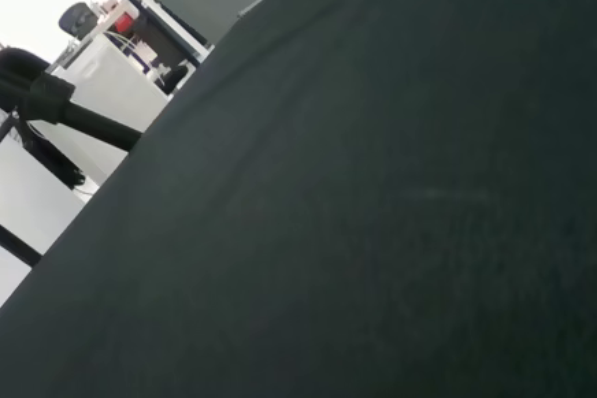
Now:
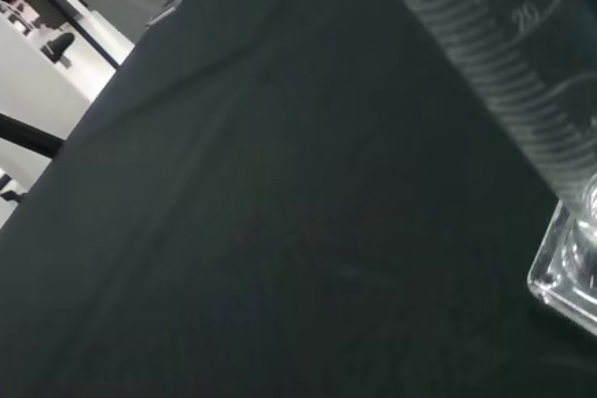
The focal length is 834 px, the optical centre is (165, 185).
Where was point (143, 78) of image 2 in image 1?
[228, 59]
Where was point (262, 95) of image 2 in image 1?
[347, 42]
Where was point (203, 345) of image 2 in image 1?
[250, 306]
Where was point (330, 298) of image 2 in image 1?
[409, 234]
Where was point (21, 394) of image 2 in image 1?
[55, 380]
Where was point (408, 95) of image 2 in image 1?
out of view
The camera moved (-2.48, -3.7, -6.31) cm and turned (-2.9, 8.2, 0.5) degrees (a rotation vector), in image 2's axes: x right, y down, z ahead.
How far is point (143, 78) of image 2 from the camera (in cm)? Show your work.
In image 1: (228, 59)
Lens distortion: small
With the camera's turn undone = (228, 59) rotated by (2.9, -8.2, -0.5) degrees = (107, 15)
Shift in y = 15 - 78 = -63 px
Pixels from centre = 15 - 185 = -170 px
Depth = (focal length * move down - pixels from centre * move ahead) / shift = (834 * (-3.7) - (-170) * (-6.31)) / (-63) = (-3085.8 - 1072.7) / (-63) = -4158.5 / (-63) = 66.0 cm
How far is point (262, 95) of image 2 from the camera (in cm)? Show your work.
In image 1: (347, 42)
Lens distortion: small
With the camera's turn undone = (347, 42) rotated by (2.9, -8.2, -0.5) degrees = (225, 0)
Shift in y = 0 - 95 = -95 px
Pixels from centre = 0 - 185 = -185 px
Depth = (focal length * move down - pixels from centre * move ahead) / shift = (834 * (-3.7) - (-185) * (-6.31)) / (-95) = (-3085.8 - 1167.35) / (-95) = -4253.15 / (-95) = 44.8 cm
